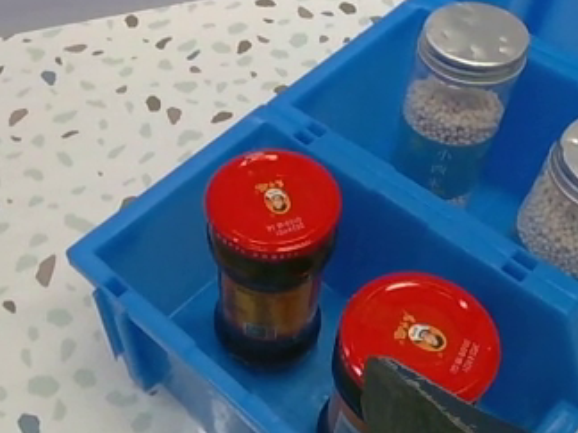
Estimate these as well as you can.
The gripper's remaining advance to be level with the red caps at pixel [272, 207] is 160 mm.
